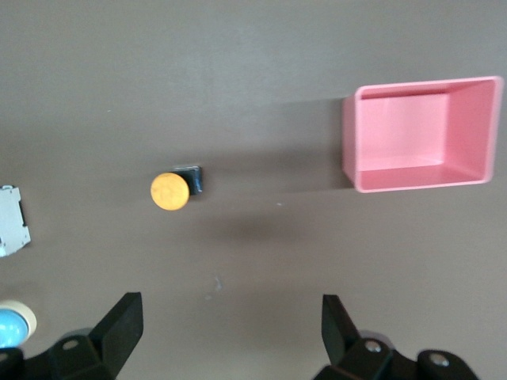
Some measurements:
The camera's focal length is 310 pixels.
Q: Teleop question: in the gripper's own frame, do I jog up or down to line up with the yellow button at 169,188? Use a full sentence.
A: In the end effector's frame, the vertical direction toward the yellow button at 169,188 is up.
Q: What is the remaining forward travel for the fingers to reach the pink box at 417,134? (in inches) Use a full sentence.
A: The forward offset of the pink box at 417,134 from the gripper's fingertips along the tool axis is 9.0 in.
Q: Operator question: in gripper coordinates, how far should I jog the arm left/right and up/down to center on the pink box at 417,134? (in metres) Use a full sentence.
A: To line the gripper up with the pink box at 417,134 in its own frame, it should move 0.216 m right and 0.104 m up.
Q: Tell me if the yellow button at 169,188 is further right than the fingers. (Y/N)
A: N
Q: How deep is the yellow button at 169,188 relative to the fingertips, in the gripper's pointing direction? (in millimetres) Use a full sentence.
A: The forward offset of the yellow button at 169,188 from the gripper's fingertips along the tool axis is 149 mm.
